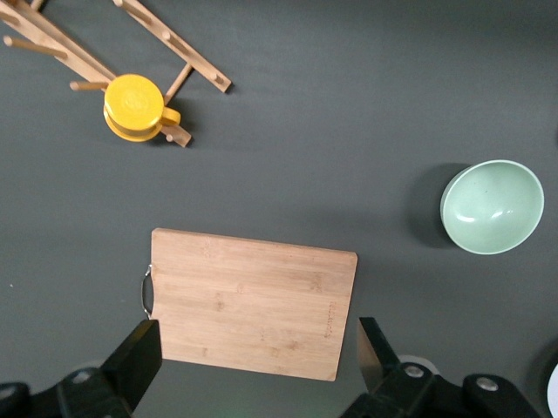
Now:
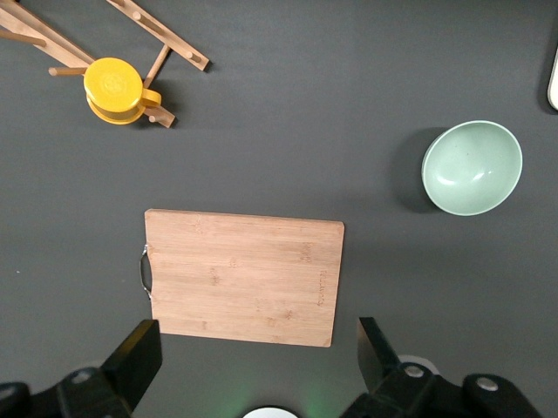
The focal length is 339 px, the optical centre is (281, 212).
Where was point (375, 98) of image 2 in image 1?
[396, 131]
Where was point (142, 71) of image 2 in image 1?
[163, 89]
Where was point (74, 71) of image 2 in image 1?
[95, 86]
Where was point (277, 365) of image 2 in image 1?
[278, 397]
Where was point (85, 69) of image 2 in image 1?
[105, 84]
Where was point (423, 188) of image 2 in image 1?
[441, 223]
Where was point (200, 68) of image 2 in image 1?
[222, 89]
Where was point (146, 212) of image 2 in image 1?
[154, 232]
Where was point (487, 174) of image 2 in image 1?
[506, 214]
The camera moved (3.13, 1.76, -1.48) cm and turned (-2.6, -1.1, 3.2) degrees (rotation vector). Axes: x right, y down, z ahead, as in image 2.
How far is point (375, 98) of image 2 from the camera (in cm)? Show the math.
In image 1: (396, 131)
Lens distortion: small
Without the rotation = (396, 131) rotated by (2.6, 1.1, -3.2) degrees = (400, 107)
Disparity in x = 400 − 375 = 25 px
Pixels from centre = 400 − 281 = 119 px
Depth = (focal length × move right − pixels from centre × move ahead) / disparity = (339 × 3.13 − 119 × (-1.48)) / 25 = (1061.07 − (-176.12)) / 25 = 1237.19 / 25 = 49.5 cm
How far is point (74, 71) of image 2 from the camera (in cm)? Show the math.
In image 1: (95, 86)
Lens distortion: small
Without the rotation = (95, 86) rotated by (2.6, 1.1, -3.2) degrees = (93, 80)
Disparity in x = 93 − 74 = 19 px
Pixels from centre = 93 − 281 = -188 px
Depth = (focal length × move right − pixels from centre × move ahead) / disparity = (339 × 3.13 − (-188) × (-1.48)) / 19 = (1061.07 − 278.24) / 19 = 782.83 / 19 = 41.2 cm
